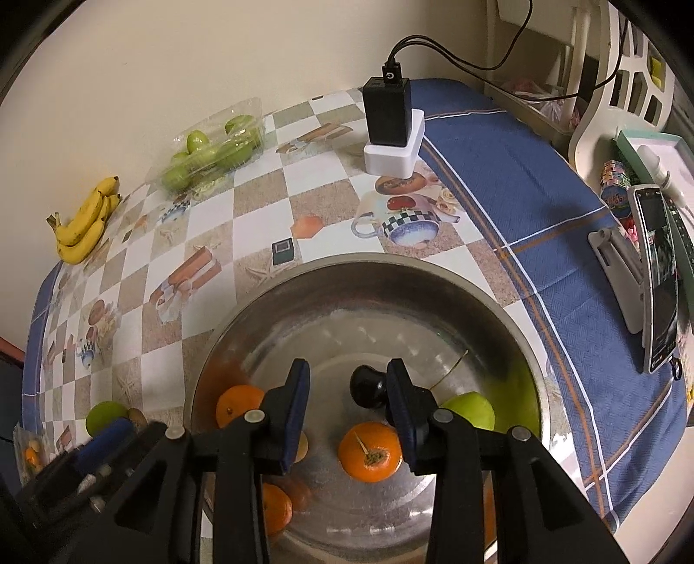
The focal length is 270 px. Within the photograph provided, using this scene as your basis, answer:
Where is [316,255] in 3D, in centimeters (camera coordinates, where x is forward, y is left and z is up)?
(22.5, 2.5, 3.7)

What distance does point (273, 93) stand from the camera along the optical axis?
0.35m

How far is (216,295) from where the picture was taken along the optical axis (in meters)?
0.23

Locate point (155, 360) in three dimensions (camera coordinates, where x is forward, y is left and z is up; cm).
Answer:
(21.3, 19.2, -6.2)

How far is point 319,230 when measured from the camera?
9.35 inches

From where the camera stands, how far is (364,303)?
19.2cm

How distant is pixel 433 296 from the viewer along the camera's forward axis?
0.17 m

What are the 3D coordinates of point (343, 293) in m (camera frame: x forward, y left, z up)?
(0.191, 0.001, 0.004)

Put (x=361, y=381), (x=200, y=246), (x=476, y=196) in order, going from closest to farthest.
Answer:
1. (x=361, y=381)
2. (x=476, y=196)
3. (x=200, y=246)

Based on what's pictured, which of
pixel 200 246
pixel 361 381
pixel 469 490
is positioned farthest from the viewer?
pixel 200 246

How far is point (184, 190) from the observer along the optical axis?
323 millimetres

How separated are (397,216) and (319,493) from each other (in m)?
0.23

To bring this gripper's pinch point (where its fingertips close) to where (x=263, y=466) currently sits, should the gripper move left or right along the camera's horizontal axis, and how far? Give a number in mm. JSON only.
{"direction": "left", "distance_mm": 25}

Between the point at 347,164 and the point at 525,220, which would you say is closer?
the point at 525,220

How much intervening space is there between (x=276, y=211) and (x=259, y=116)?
0.15 m

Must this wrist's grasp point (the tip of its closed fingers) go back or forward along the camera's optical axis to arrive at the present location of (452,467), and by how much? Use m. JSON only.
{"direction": "back", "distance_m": 0.075}

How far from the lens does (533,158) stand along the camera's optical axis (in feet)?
0.79

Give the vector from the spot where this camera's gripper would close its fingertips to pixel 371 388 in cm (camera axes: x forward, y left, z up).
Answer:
(2.4, -1.4, -1.7)

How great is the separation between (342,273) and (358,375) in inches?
2.76

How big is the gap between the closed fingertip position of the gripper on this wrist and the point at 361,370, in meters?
0.03

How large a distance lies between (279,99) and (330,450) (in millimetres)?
508

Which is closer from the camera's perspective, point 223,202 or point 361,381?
point 361,381

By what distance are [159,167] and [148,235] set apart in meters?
0.11

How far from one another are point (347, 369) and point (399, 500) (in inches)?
3.98

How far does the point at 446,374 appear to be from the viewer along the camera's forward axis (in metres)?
0.17

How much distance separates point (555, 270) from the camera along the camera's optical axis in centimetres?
17.9

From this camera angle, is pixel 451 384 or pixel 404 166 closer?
pixel 451 384
